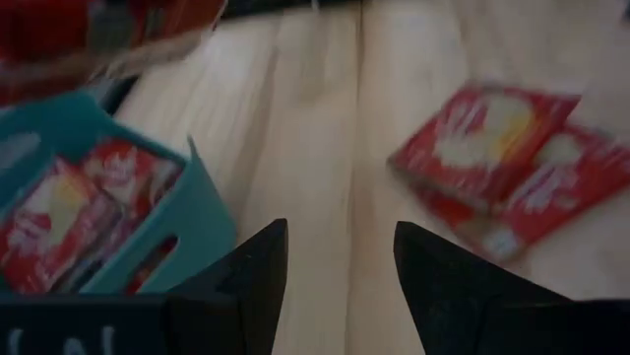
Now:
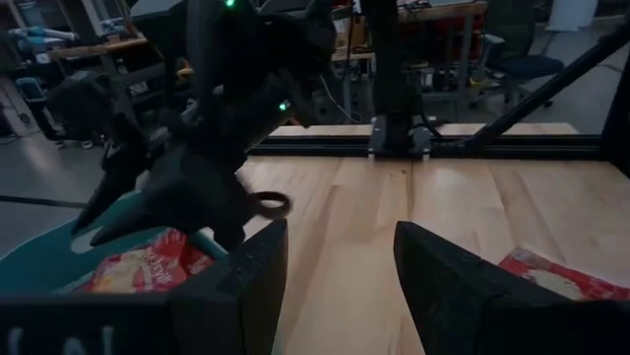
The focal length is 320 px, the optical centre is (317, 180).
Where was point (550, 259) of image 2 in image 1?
[505, 83]
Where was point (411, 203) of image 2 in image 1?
[362, 51]
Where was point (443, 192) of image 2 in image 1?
[396, 32]
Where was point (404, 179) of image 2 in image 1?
[353, 26]
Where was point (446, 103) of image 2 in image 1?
out of view
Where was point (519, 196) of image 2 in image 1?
[479, 20]
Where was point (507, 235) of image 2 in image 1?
[463, 66]
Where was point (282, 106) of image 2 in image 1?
moved
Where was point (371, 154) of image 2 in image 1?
[314, 2]
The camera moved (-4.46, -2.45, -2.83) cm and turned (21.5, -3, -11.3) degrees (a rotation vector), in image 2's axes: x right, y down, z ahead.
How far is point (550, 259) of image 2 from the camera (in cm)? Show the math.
In image 1: (505, 83)
Lens distortion: small
Without the rotation = (505, 83) rotated by (-21.5, 3, 11.3) degrees = (528, 245)
Parallax in x = 528 - 550 = -22 px
Pixels from centre = 528 - 317 = 211 px
Depth = (focal length · move right - pixels from centre · move ahead) / parallax = (320 · (-4.46) - 211 · (-2.83)) / (-22) = (-1427.2 - (-597.13)) / (-22) = -830.07 / (-22) = 37.7 cm
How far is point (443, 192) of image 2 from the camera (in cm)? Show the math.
In image 1: (396, 32)
Lens distortion: small
Without the rotation = (396, 32) rotated by (-21.5, 3, 11.3) degrees = (421, 178)
Parallax in x = 421 - 443 = -22 px
Pixels from centre = 421 - 317 = 104 px
Depth = (focal length · move right - pixels from centre · move ahead) / parallax = (320 · (-4.46) - 104 · (-2.83)) / (-22) = (-1427.2 - (-294.32)) / (-22) = -1132.88 / (-22) = 51.5 cm
